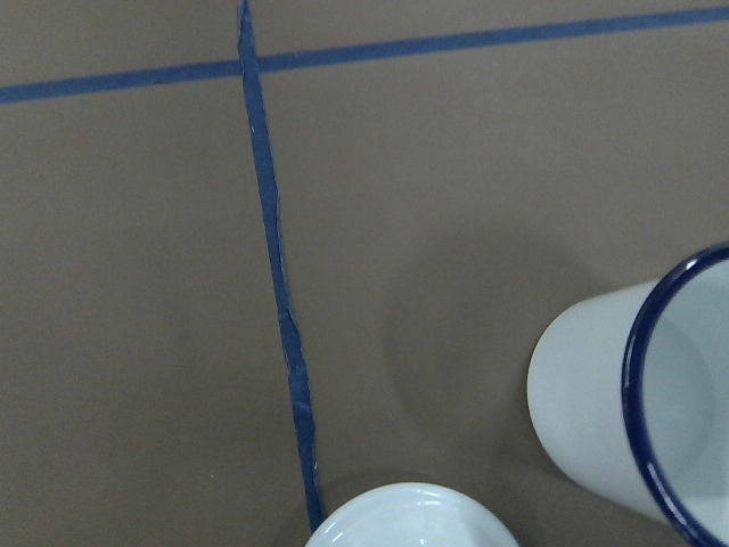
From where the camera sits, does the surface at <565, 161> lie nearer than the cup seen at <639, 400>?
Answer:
nope
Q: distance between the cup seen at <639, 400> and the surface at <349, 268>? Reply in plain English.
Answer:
About 14.4 centimetres, straight-line.
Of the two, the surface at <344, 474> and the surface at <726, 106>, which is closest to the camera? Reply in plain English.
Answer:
Pretty sure it's the surface at <344, 474>.
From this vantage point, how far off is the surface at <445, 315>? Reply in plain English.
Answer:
The surface at <445, 315> sits about 26.3 centimetres away.
